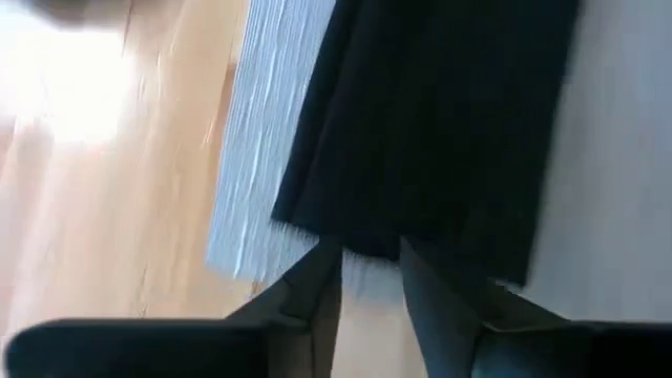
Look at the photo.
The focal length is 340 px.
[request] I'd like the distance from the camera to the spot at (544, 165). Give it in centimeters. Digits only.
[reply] 17.7
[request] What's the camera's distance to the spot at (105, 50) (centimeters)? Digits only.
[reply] 25.5
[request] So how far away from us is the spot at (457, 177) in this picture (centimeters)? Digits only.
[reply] 18.1
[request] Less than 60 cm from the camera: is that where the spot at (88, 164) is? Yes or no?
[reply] Yes.
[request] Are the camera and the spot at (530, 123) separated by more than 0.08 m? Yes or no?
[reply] Yes.
